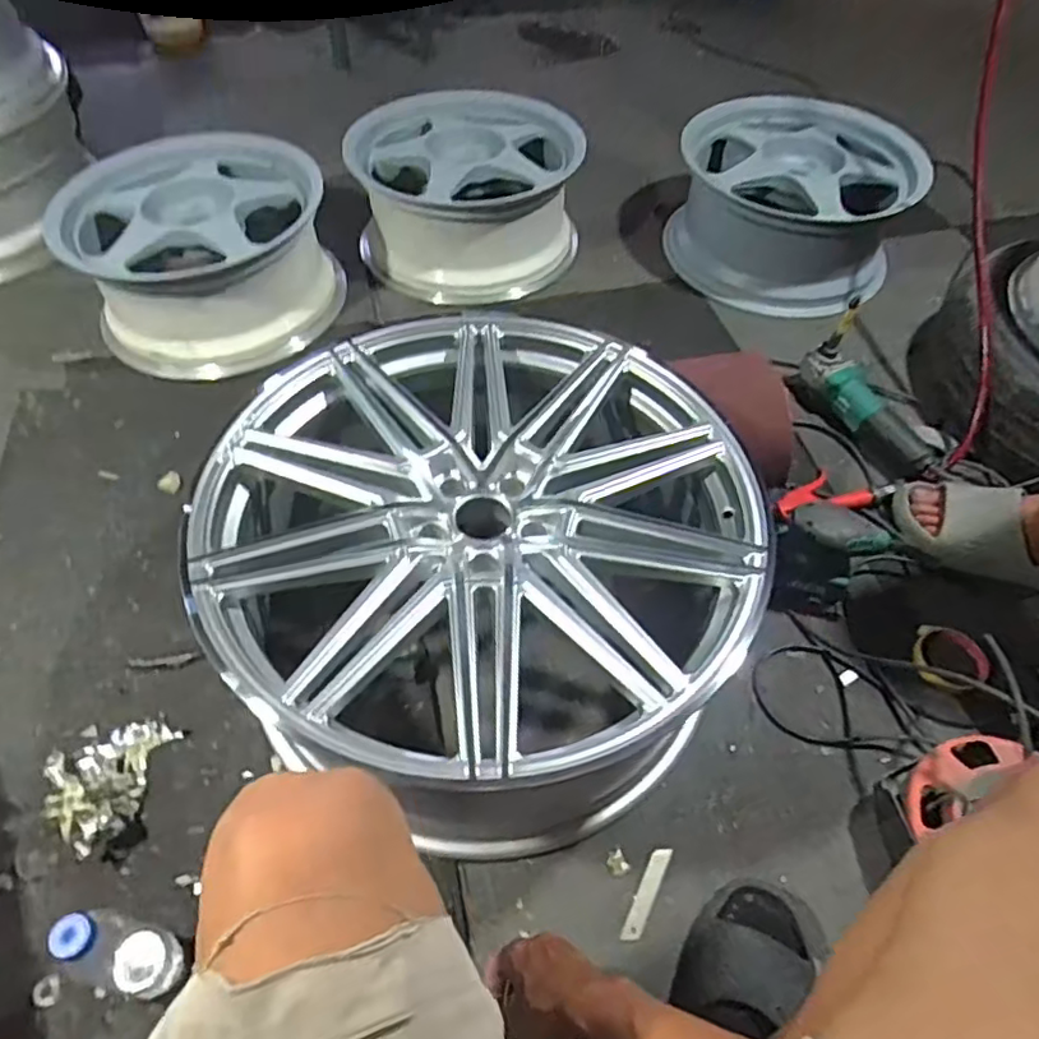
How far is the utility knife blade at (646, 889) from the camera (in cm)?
75.9
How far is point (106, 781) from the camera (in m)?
0.762
